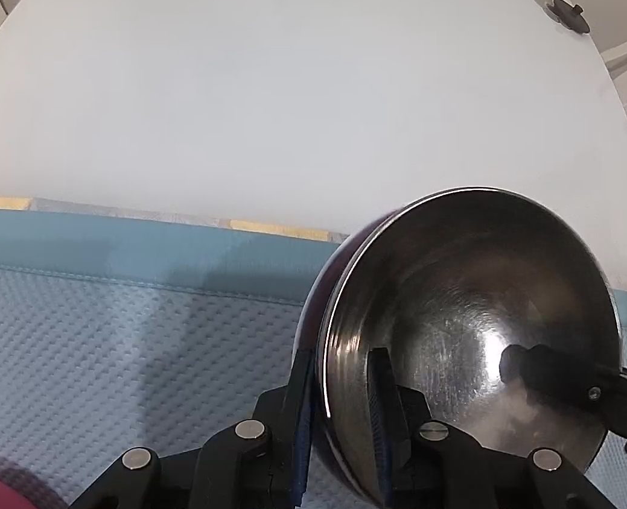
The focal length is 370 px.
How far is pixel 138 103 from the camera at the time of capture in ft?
0.699

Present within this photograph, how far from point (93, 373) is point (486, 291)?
0.189 metres

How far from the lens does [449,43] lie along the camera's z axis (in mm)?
290

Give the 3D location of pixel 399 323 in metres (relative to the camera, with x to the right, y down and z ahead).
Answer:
(0.032, 0.026, 0.135)

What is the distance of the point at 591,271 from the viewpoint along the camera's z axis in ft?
0.366

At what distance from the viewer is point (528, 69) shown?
30.9cm

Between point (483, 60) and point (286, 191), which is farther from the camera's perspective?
point (483, 60)

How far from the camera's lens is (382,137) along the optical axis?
0.240 meters

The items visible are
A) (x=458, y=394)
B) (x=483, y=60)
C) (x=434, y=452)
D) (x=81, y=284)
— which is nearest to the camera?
(x=434, y=452)

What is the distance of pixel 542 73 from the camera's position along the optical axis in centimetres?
31.6

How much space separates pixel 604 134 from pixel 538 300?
0.351 metres

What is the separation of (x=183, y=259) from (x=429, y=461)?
15.1 cm

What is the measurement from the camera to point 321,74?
0.806 ft

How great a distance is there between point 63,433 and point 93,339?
5.7 centimetres

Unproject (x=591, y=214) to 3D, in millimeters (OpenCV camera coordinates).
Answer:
(257, -39, 271)

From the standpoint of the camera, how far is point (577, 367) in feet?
0.329

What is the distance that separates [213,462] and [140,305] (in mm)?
127

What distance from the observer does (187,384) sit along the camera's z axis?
166mm

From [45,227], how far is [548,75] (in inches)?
18.84

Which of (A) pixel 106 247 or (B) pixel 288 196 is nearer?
(A) pixel 106 247

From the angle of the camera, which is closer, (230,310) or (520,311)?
(520,311)

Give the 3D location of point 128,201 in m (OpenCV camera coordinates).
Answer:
(-0.107, -0.031, 0.193)

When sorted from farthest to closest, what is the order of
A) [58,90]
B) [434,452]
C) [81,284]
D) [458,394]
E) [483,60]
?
[483,60] > [58,90] > [81,284] > [458,394] > [434,452]
